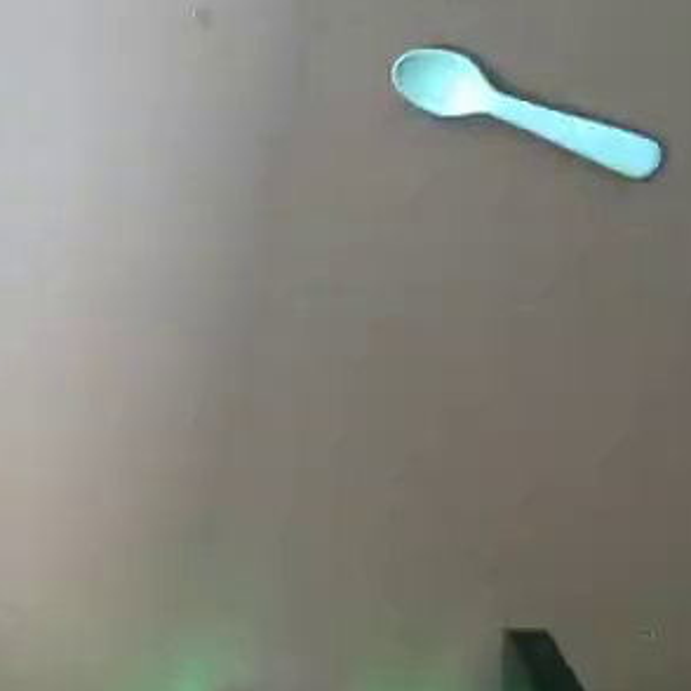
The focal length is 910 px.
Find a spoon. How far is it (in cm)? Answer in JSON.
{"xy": [527, 121], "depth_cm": 50.3}
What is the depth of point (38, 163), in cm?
53.3
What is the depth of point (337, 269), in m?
0.548
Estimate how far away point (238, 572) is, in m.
0.650
